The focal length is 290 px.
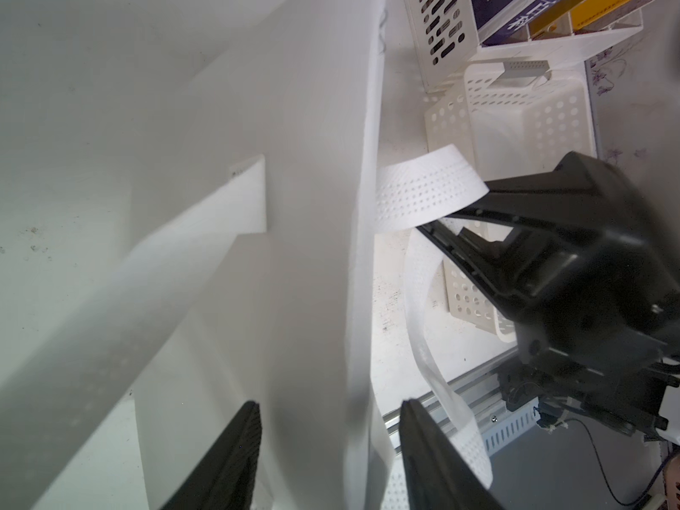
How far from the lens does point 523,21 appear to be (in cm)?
30.0

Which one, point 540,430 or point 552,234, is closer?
point 552,234

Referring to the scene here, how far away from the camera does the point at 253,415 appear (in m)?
0.09

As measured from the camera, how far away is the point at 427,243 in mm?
160

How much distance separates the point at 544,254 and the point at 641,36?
0.70 m

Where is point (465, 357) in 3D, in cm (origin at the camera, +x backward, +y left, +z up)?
(-42.9, -18.5, -14.1)

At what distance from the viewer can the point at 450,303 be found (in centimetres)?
40.5

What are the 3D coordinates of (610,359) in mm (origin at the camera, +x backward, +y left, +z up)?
(-118, -108, -39)

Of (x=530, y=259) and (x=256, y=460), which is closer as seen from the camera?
(x=256, y=460)

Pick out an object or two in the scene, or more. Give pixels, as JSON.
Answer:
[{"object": "bag wall", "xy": [313, 264]}]

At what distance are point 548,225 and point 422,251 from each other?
5.9cm

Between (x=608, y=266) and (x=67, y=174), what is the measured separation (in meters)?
0.39

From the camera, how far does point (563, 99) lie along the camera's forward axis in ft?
1.34

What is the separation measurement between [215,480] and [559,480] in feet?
2.24

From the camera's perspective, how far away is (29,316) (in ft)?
0.81

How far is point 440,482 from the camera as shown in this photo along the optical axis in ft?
0.22

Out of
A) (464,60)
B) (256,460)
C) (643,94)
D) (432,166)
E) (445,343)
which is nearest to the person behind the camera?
(256,460)

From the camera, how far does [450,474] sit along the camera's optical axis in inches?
2.56
